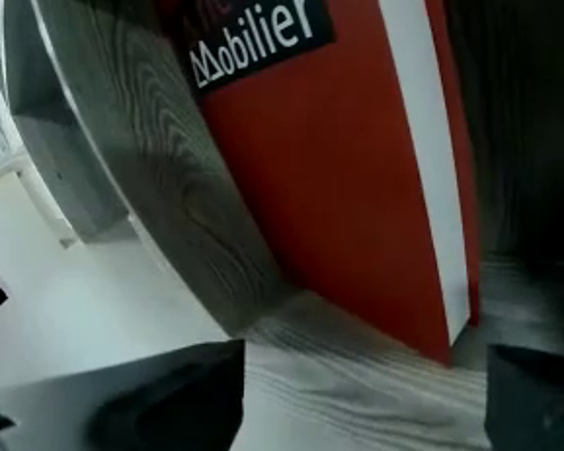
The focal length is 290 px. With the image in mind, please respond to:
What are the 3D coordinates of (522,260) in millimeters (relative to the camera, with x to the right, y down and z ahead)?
(175, 30, 172)

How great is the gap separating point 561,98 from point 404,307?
0.468ft

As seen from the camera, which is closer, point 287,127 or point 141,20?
point 287,127

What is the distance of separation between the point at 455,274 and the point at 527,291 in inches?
3.91

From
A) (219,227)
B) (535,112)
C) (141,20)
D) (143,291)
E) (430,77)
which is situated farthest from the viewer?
(143,291)

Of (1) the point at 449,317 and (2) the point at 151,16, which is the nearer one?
(1) the point at 449,317

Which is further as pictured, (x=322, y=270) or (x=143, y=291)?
(x=143, y=291)

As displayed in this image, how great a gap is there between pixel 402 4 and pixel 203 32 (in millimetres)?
112

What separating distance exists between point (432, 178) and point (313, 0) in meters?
0.068

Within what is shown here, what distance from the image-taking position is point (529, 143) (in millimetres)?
129

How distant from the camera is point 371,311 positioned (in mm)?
176

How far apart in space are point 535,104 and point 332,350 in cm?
19.9

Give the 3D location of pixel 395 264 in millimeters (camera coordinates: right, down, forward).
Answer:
(50, 18, 125)

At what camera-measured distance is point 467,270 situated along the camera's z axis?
11.6 cm

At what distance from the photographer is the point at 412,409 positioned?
0.136 meters

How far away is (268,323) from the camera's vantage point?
240 mm

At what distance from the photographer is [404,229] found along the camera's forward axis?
10.5 cm

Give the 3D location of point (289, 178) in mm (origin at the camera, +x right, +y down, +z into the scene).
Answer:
(4, -24, 154)

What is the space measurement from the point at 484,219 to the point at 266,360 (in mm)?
191

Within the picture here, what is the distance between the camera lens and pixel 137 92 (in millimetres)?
177

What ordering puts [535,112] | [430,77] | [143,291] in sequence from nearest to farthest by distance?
[430,77], [535,112], [143,291]

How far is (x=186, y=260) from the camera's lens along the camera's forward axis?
0.709 feet

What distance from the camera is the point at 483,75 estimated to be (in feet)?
0.416
